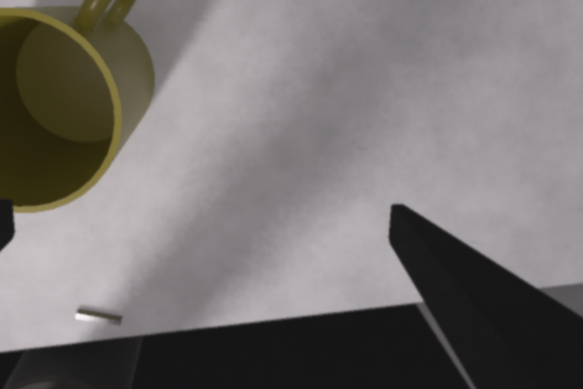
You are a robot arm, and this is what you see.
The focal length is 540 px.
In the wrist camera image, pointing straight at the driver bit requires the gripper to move down.
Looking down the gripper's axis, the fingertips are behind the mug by 19.8 centimeters.
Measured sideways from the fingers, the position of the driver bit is 8.8 centimeters left.
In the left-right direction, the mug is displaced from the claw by 11.9 centimeters left.
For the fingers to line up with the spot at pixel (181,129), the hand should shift 2.9 centimeters left.
